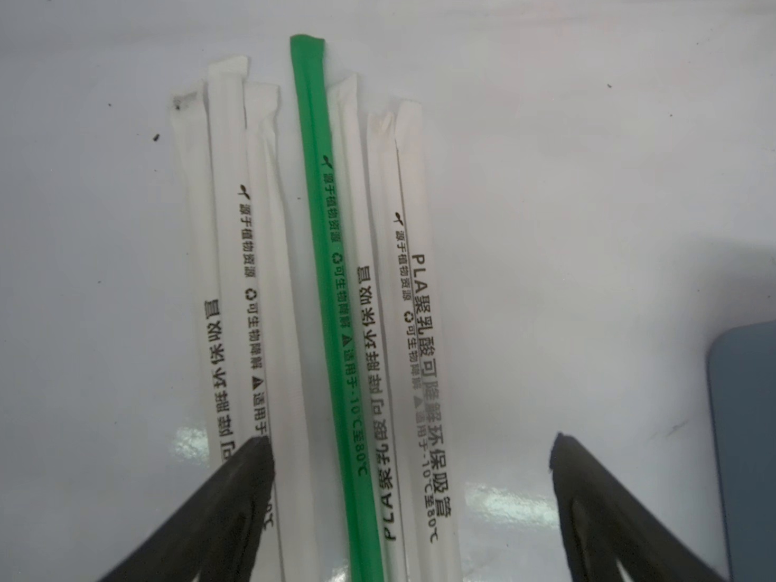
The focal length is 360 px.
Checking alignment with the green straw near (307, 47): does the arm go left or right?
For the green straw near (307, 47), it's left.
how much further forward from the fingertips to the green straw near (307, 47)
The green straw near (307, 47): 11.5cm.
